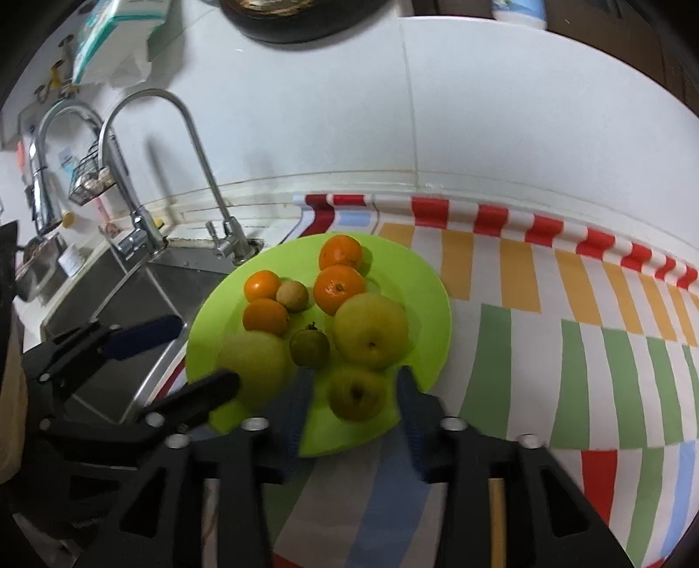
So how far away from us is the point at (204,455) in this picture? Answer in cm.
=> 6.2 centimeters
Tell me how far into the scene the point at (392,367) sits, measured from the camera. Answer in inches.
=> 6.8 inches
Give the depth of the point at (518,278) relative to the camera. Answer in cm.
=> 22.5 centimeters
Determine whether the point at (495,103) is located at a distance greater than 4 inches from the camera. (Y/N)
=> Y
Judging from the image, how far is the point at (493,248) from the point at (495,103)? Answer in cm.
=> 15.9 centimeters
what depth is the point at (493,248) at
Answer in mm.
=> 260 millimeters
